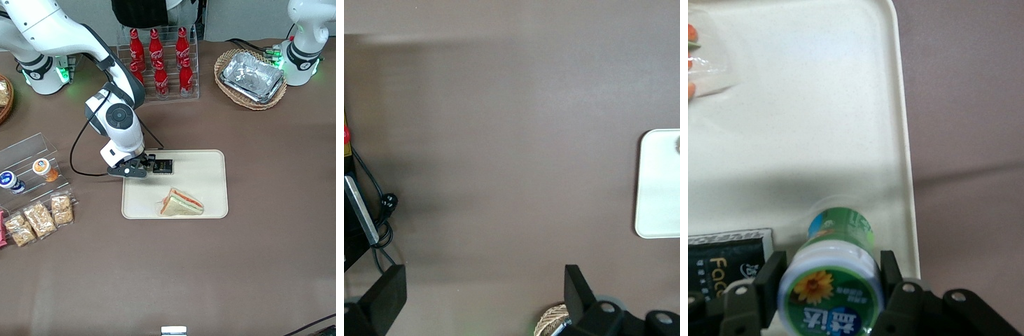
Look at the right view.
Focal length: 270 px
What is the distance between the camera and the tray seen at column 800, row 132? A rough figure will do. -> about 202 mm
Which one is farther, camera-wise: the green gum seen at column 830, row 291 or the spot at pixel column 920, row 189? -> the spot at pixel column 920, row 189
distance from the tray seen at column 800, row 132 to the green gum seen at column 830, row 291? A rough figure will do. -> about 116 mm
Is the spot at pixel column 698, row 101 further away from the camera than the spot at pixel column 1018, row 311? -> no
Tell me the distance from the camera to the spot at pixel column 999, row 90. A rough figure will do. -> about 205 mm
